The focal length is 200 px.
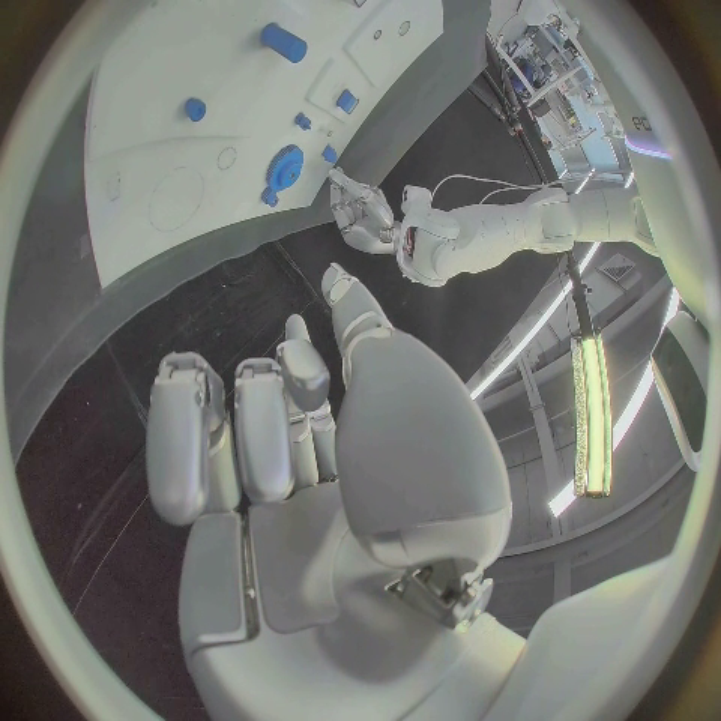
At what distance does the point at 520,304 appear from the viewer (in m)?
1.04

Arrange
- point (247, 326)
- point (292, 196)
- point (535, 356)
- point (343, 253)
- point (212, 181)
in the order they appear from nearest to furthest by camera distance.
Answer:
point (212, 181) → point (292, 196) → point (247, 326) → point (343, 253) → point (535, 356)

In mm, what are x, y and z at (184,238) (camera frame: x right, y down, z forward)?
(-205, -118, 175)

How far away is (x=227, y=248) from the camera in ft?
0.91

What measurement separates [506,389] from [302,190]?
3275 mm

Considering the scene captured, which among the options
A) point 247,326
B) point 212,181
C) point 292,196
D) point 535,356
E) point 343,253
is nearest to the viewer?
point 212,181

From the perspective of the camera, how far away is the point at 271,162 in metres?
0.21

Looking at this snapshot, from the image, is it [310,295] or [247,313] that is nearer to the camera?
[247,313]

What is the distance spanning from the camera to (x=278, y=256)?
0.96m

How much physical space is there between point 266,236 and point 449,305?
1.03m

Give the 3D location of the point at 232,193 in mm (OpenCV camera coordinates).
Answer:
(-155, -169, 195)

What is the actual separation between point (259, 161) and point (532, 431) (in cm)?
333.9

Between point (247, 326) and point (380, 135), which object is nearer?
point (380, 135)

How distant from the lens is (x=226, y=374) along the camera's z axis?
66.6 cm

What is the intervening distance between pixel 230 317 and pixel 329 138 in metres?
0.68

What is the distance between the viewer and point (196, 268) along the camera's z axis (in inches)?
9.35

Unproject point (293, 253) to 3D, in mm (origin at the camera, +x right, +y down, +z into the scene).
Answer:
(-323, -456, 994)

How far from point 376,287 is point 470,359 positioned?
74.3 cm

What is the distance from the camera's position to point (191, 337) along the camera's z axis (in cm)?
59.9

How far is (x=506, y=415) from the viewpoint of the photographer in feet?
7.86

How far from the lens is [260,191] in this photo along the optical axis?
24.0 centimetres

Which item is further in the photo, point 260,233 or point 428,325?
point 428,325
